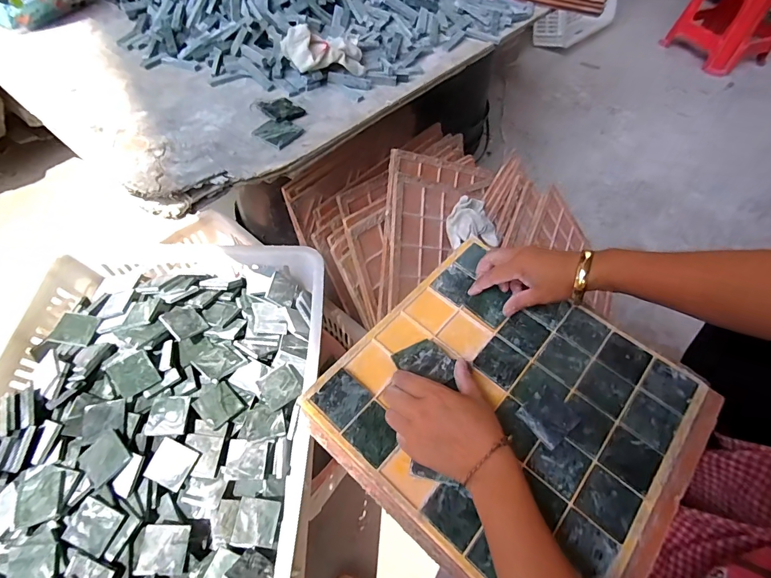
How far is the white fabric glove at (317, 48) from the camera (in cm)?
55.8
